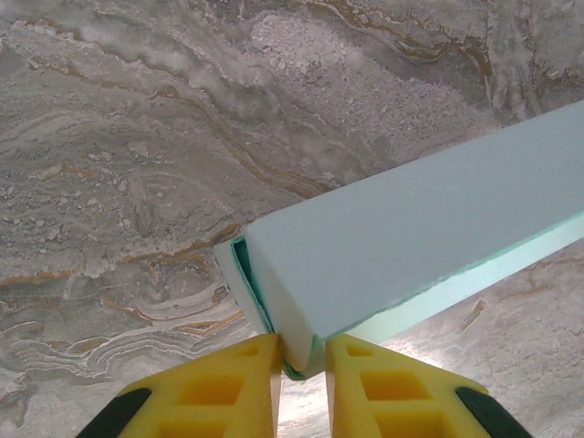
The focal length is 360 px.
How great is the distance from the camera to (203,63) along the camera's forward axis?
0.196 metres

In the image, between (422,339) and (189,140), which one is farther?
(422,339)

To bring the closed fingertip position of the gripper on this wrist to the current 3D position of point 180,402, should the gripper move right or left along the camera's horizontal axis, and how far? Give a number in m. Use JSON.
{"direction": "left", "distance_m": 0.021}

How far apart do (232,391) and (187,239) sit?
12.6 cm

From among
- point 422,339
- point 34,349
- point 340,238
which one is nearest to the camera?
point 340,238

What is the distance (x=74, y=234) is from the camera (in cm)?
17.3

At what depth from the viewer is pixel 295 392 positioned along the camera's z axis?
194 mm

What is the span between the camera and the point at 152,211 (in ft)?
0.600

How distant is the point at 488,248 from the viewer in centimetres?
9.4

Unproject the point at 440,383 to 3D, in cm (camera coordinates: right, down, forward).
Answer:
(2.6, 3.0, 6.4)

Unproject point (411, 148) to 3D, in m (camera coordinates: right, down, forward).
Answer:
(0.072, -0.045, 0.226)

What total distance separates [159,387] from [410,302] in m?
0.060

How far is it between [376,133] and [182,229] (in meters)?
0.128

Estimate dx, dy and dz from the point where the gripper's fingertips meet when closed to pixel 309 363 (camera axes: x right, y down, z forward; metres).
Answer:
(0.002, 0.001, -0.004)

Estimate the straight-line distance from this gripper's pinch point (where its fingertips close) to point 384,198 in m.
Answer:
0.051

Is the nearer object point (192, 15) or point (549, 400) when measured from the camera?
point (192, 15)

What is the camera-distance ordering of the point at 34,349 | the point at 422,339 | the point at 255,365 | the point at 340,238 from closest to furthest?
1. the point at 255,365
2. the point at 340,238
3. the point at 34,349
4. the point at 422,339

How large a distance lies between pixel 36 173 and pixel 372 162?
0.178m

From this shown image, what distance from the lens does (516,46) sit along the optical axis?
255 mm

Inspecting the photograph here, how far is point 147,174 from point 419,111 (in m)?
0.169

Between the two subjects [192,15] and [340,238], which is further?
[192,15]

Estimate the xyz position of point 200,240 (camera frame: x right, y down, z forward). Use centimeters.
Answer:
(-5.0, 1.1, 18.8)

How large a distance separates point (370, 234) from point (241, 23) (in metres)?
0.165

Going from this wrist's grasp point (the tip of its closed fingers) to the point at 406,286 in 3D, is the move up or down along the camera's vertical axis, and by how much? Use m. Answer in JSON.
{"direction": "up", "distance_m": 0.019}

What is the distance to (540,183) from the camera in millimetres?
110

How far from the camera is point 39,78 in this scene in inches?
6.84

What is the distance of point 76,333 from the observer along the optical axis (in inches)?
6.67
